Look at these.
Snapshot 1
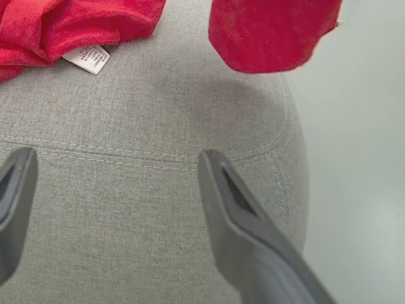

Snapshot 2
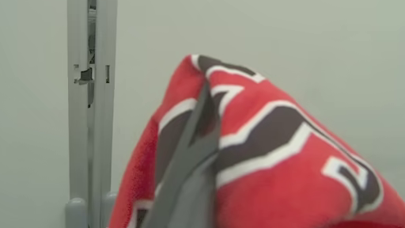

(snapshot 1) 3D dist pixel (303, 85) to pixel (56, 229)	0.933 m.
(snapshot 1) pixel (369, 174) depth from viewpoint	0.849 m.
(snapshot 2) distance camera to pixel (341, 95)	0.957 m.
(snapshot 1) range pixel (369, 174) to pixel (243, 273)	0.819 m.
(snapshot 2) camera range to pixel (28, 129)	0.706 m.
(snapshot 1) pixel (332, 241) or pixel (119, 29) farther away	Pixel (332, 241).
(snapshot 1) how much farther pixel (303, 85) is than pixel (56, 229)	0.838 m.
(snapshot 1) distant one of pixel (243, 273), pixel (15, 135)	Pixel (15, 135).
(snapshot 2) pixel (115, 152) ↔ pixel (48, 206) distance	0.154 m.
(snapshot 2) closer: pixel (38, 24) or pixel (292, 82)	Pixel (38, 24).
